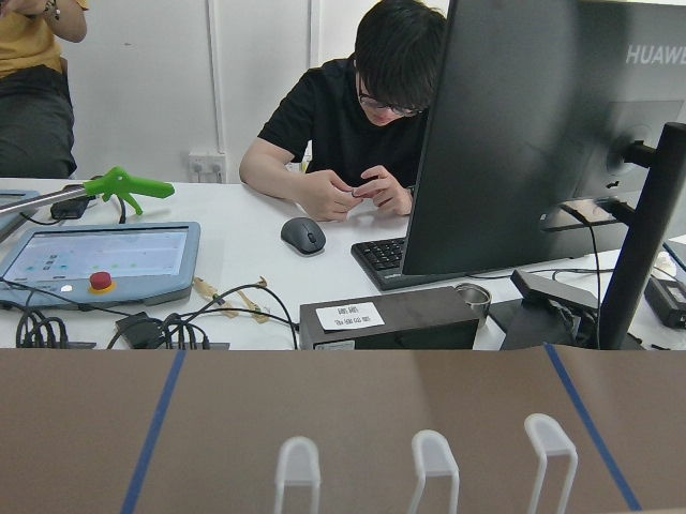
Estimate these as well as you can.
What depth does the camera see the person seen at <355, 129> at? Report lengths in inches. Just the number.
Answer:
47.8
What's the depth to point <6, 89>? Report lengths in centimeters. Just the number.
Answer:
133.1
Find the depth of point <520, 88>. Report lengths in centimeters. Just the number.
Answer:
50.6
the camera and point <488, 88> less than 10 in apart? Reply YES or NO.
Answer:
NO
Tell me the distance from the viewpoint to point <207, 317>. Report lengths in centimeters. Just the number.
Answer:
73.3
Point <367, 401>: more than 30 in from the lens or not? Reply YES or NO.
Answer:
NO
